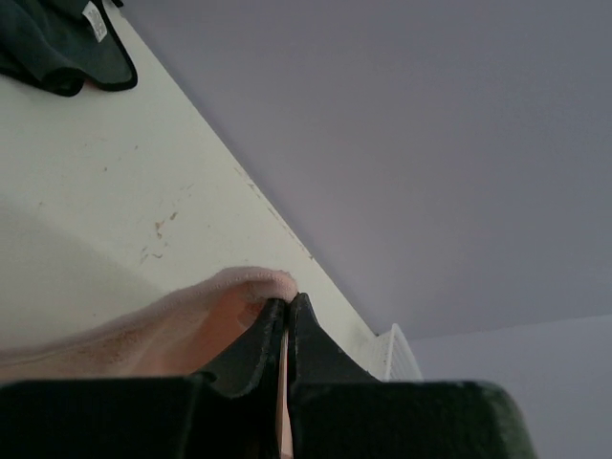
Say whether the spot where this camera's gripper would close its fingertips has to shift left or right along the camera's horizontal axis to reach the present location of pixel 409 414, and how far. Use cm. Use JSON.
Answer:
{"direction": "right", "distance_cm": 1.6}

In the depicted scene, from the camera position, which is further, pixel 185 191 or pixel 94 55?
pixel 185 191

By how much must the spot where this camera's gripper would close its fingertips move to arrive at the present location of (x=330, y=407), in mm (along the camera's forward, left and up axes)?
(-116, -10, 9)

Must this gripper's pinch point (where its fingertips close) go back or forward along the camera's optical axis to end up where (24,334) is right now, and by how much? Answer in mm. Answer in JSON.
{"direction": "forward", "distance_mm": 180}

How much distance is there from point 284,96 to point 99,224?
336 mm

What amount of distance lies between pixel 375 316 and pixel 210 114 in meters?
0.70

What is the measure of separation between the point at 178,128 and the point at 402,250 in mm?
523

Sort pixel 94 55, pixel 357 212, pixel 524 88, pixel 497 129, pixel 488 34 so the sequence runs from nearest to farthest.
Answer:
pixel 94 55
pixel 488 34
pixel 524 88
pixel 497 129
pixel 357 212

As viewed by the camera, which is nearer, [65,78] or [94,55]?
[65,78]

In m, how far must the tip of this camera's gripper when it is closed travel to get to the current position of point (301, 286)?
0.64

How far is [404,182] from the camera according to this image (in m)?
0.69

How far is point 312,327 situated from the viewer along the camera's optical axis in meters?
0.10

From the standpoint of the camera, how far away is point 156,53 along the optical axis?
56.6 cm

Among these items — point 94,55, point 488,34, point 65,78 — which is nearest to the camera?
point 65,78

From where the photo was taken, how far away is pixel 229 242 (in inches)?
24.02

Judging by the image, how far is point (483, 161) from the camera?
63.5 cm

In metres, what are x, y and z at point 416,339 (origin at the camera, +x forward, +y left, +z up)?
(1.126, -0.316, -0.325)

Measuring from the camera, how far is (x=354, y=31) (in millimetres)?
510

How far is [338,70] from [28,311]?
1.590ft

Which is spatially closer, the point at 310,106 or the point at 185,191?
the point at 185,191

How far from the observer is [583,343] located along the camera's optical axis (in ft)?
2.96

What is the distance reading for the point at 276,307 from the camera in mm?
118

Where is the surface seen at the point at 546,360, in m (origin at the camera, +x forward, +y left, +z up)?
(0.920, -0.585, -0.320)

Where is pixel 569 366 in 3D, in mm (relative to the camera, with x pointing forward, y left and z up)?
(888, -620, -323)

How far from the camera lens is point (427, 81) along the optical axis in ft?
1.80

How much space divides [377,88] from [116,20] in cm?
38.1

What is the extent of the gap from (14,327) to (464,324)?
0.99m
